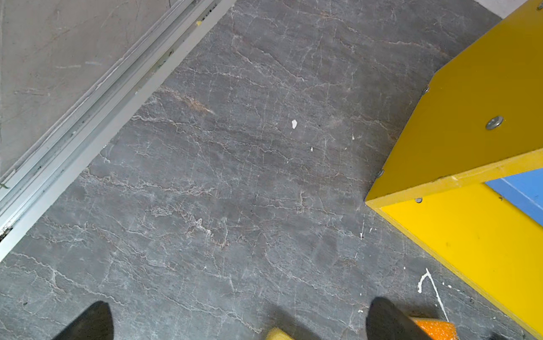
**How far away from the viewer does the spot at (73,275) sit?
Options: 5.8 inches | 9.8 inches | 3.5 inches | 16.3 inches**
9.8 inches

**which one is more distant the spot at (457,80) or the spot at (98,264)
Options: the spot at (98,264) | the spot at (457,80)**
the spot at (457,80)

**Find the depth of the spot at (6,27).
Options: 8.2 inches | 5.4 inches**
8.2 inches

**Depth estimate for the spot at (349,183), please.
Options: 13.0 inches | 6.3 inches**
13.0 inches

